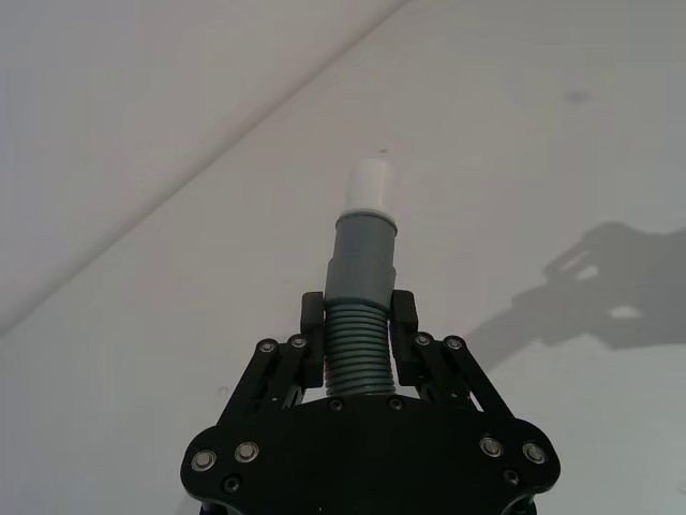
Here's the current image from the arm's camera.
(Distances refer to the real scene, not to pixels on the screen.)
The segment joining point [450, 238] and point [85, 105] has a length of 28 cm.
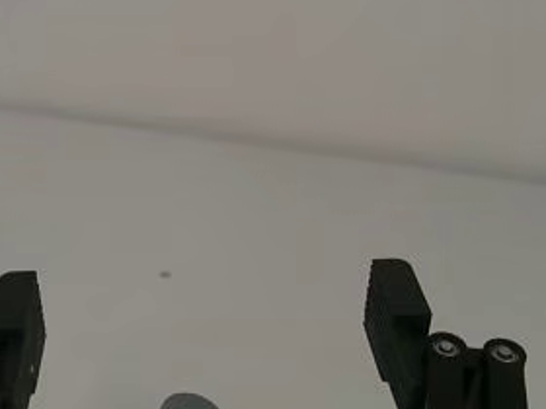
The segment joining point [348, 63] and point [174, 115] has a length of 11 cm.
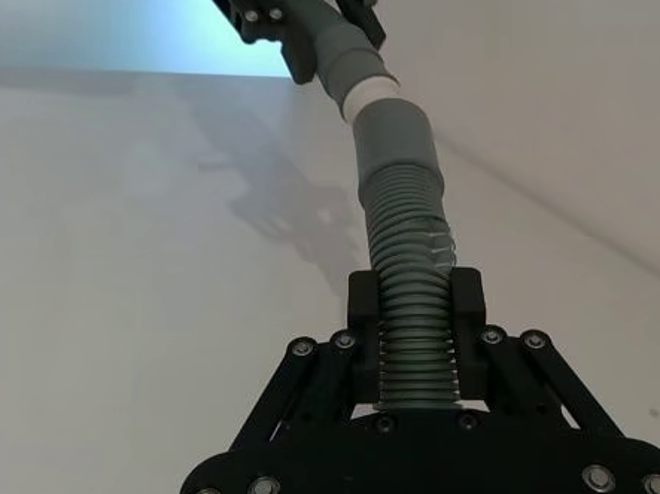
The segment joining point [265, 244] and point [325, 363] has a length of 24 cm.
